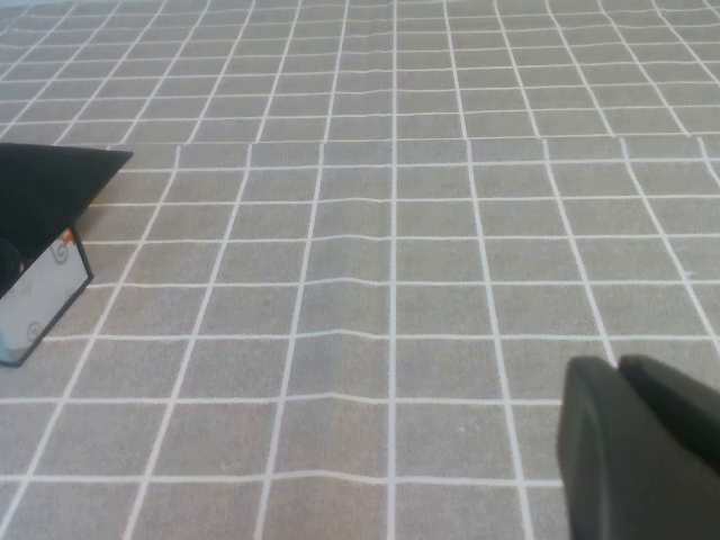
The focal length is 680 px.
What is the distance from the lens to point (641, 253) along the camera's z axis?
0.371 meters

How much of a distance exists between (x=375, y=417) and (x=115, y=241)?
0.201 m

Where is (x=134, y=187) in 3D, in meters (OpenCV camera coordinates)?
(-0.145, -0.063, 0.445)

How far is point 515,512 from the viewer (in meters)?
0.253

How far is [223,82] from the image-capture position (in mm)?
575

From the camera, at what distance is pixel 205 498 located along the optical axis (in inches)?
10.35

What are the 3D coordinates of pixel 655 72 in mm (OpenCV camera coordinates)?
(239, -170, 553)

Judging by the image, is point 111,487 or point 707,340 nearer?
point 111,487

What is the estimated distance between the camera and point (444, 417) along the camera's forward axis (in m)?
0.288

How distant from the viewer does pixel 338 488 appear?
10.38 inches

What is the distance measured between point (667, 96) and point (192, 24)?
45.1cm

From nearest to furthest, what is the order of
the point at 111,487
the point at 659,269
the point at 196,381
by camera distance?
1. the point at 111,487
2. the point at 196,381
3. the point at 659,269

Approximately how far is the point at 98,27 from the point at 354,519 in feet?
2.027

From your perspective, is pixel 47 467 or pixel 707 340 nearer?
pixel 47 467

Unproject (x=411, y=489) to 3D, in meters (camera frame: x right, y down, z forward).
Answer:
(0.020, 0.079, 0.262)

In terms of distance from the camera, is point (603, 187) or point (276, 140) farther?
point (276, 140)

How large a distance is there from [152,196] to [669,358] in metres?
0.312

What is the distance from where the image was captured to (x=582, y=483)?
0.107m

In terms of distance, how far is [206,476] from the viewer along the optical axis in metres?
0.271

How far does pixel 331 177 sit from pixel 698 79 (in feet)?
1.025

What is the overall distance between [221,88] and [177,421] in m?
0.351

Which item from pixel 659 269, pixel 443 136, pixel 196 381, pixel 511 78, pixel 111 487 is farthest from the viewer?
pixel 511 78

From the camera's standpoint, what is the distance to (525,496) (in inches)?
10.18
